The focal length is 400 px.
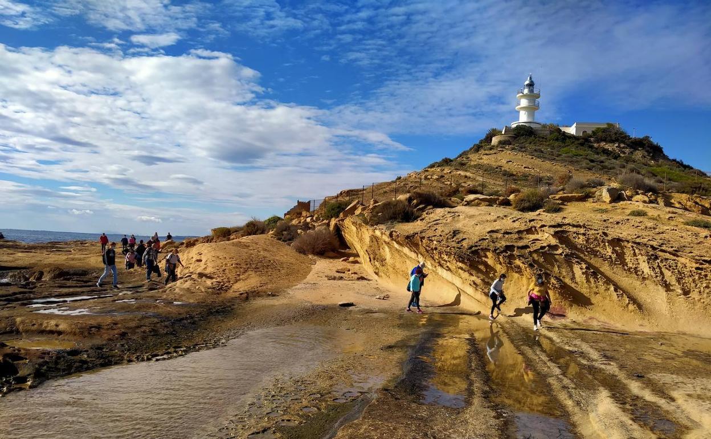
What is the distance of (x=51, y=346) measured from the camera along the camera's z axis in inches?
292

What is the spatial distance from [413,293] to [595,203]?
7.08 m

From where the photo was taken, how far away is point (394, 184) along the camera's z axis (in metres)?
30.1

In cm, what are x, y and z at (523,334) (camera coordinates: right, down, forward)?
(419, 288, 994)

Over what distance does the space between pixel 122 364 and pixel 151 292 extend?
7.67m

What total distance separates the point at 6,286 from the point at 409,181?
81.6ft

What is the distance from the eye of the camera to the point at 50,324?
8492mm

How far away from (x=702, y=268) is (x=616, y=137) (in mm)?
43941

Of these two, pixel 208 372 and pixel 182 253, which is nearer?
pixel 208 372

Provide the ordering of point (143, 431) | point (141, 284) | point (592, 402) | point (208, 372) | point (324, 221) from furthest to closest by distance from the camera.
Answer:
point (324, 221), point (141, 284), point (208, 372), point (592, 402), point (143, 431)

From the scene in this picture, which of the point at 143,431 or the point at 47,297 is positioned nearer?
the point at 143,431

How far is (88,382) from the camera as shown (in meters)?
6.10

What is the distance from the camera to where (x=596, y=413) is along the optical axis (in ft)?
17.4

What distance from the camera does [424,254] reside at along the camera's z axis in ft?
49.9

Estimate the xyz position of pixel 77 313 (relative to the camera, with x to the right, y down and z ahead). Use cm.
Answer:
(-723, 244, 1034)

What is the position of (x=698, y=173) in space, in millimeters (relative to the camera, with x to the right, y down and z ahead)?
(32505, -4343, 37656)

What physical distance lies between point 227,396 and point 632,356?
764cm

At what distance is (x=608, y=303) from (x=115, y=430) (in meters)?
11.4

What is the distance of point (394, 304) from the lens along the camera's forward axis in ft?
45.9

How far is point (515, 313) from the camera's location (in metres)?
12.0

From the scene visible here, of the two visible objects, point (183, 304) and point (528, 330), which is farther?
point (183, 304)

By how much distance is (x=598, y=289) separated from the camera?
1097 centimetres

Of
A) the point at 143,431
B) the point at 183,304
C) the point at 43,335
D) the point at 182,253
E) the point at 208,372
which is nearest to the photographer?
the point at 143,431
